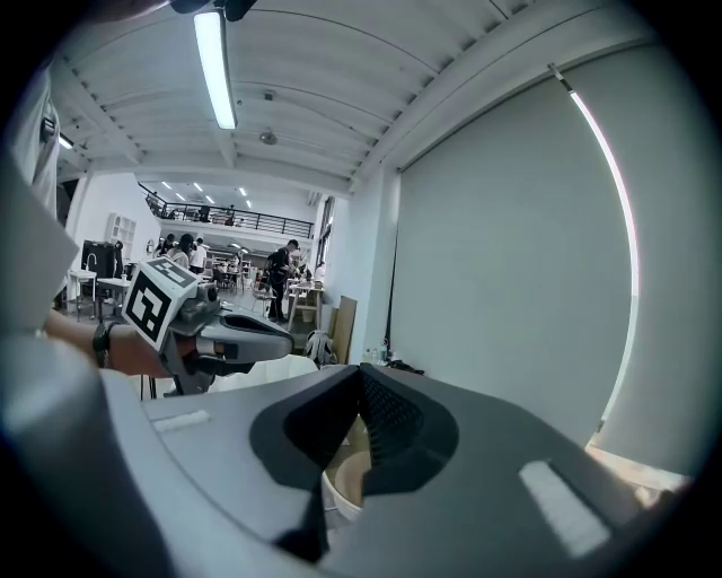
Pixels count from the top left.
Comparing how far the spot at (x=438, y=239) and the spot at (x=498, y=295) are from the camera, the nearer is the spot at (x=498, y=295).
From where the picture was taken, the spot at (x=458, y=152) is about one hundred three centimetres away.
Measured from the camera, the spot at (x=416, y=327) is one hundred thirty-six centimetres away.
The range from the camera to the spot at (x=475, y=317) is eighty-nine centimetres.
The spot at (x=393, y=183) appears at a camera distance of one hundred seventy-eight centimetres.
The spot at (x=478, y=339) has a depth from the camera of eighty-five centimetres.
